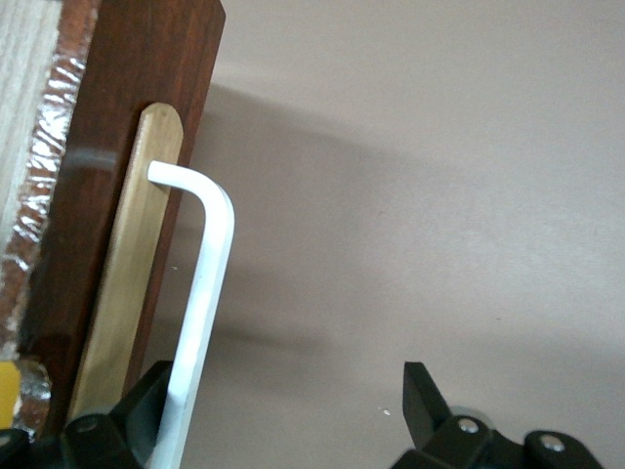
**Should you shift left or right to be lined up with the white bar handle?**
From what I can see, left.

